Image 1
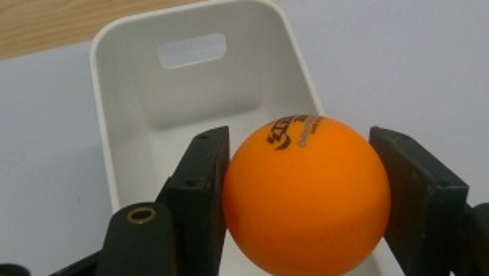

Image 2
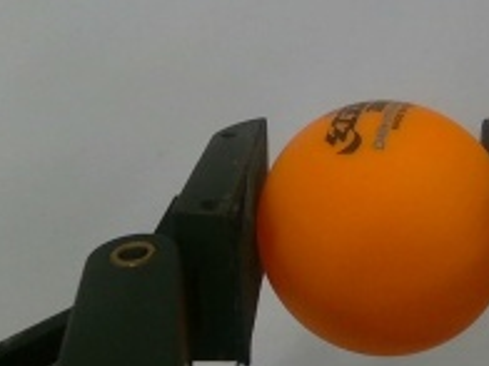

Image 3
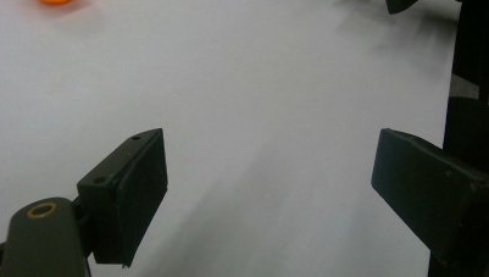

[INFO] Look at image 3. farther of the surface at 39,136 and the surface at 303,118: The surface at 303,118
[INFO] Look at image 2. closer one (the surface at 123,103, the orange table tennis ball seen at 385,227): The orange table tennis ball seen at 385,227
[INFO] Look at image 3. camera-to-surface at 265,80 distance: 7.9 inches
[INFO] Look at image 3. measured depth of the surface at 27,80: 6.5 inches
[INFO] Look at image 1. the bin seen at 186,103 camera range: 9.8 inches
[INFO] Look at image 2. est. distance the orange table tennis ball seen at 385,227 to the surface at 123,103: 6.9 inches
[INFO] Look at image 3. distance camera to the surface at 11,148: 5.4 inches
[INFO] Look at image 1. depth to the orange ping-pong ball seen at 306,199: 3.0 inches
